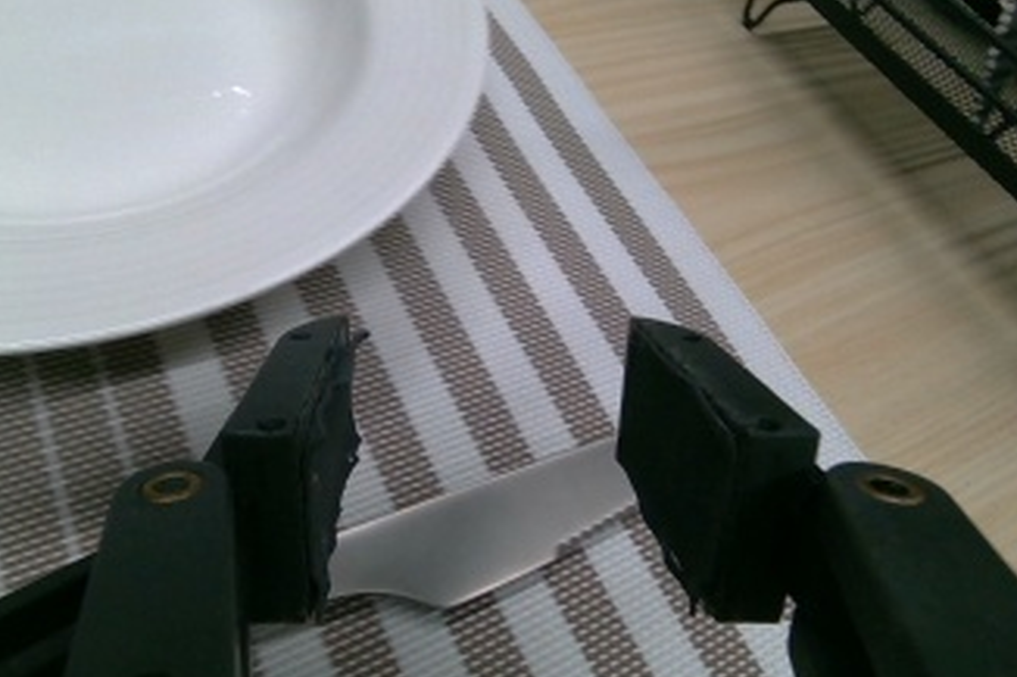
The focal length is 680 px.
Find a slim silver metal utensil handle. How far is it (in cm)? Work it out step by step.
Position in the image: (460, 544)
Endpoints: (465, 495), (497, 586)
Apparent size = sqrt((497 - 465)^2 + (586 - 495)^2) = 96 px
Real size ≈ 1.9 cm
Distance from the camera = focal length * real size / apparent size = 680 * 1.9 / 96 = 13.5 cm
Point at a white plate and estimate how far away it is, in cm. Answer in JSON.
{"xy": [85, 145], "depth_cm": 16.6}
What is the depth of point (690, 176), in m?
0.212
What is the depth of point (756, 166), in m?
0.221
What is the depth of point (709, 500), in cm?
7.8
